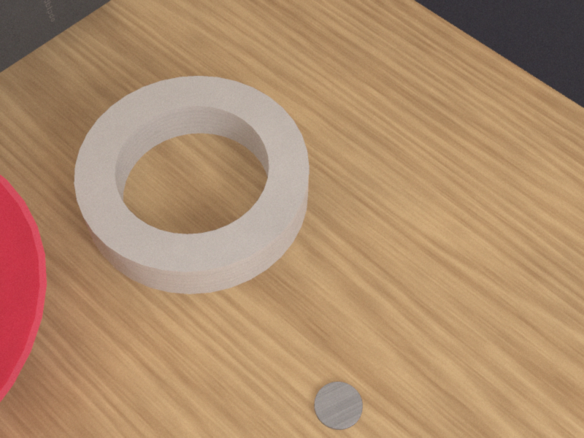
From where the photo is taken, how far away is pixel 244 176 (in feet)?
1.453

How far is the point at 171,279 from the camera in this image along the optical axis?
39.6 centimetres

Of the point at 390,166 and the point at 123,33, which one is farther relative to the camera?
the point at 123,33

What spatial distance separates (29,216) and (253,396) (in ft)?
0.426

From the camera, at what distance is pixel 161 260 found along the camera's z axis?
391 millimetres

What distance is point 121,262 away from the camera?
40.0 centimetres

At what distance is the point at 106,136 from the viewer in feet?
1.396

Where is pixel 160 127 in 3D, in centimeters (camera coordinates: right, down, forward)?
(-6.9, -4.8, 44.3)

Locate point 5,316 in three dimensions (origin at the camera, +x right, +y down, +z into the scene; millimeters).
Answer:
(-131, 45, 387)

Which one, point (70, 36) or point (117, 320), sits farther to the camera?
point (70, 36)

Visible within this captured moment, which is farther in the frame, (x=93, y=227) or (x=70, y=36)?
(x=70, y=36)

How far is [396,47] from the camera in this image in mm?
488

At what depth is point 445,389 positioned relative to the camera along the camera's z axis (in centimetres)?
38.5

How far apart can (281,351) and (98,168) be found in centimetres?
12.7

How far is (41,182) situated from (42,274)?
0.292ft

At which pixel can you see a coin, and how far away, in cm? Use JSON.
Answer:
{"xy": [338, 405], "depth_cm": 37.9}

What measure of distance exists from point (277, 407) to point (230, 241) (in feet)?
0.259

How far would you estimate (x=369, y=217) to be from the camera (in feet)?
1.413
